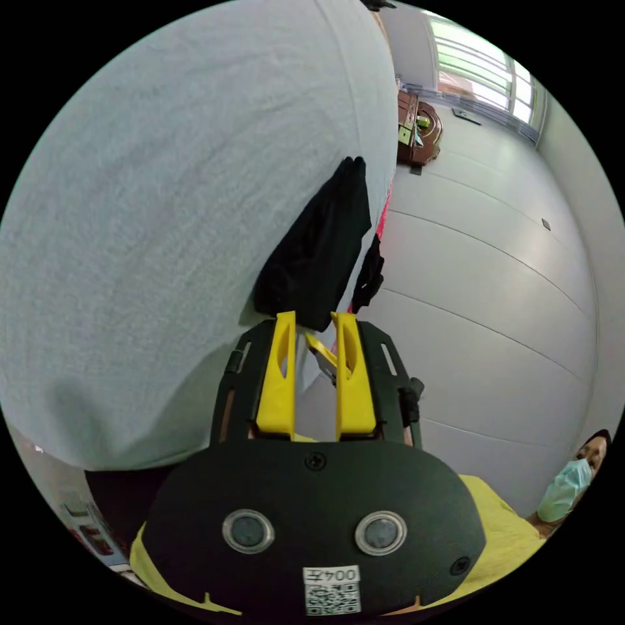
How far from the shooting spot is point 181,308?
107mm

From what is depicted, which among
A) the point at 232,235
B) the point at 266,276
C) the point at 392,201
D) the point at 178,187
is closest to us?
the point at 178,187

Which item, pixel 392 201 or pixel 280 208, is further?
pixel 392 201

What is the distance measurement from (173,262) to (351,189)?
0.986 ft

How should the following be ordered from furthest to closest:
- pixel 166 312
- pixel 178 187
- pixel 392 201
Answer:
pixel 392 201 → pixel 166 312 → pixel 178 187

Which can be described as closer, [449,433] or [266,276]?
[266,276]

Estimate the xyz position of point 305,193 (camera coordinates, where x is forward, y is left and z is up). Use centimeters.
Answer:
(19.5, 1.3, 15.5)

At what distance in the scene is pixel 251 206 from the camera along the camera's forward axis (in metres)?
0.132

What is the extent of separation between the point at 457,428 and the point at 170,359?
1.225m

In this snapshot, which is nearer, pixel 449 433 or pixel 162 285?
pixel 162 285

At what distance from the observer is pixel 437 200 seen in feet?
3.222

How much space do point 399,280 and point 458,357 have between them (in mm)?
546

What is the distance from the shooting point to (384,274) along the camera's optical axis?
1018mm

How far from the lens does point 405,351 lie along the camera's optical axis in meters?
0.898

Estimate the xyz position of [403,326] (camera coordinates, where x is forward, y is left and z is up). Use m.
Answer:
(0.927, -0.474, -0.044)

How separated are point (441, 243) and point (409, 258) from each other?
0.830 feet

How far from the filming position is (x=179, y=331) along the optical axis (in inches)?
4.39

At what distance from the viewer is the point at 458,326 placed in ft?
2.706

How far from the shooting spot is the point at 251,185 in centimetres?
12.3

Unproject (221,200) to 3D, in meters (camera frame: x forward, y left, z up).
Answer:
(0.105, 0.068, 0.085)

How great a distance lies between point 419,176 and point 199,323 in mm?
1752

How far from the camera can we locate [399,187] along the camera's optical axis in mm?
1102

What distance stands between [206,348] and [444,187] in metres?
1.722
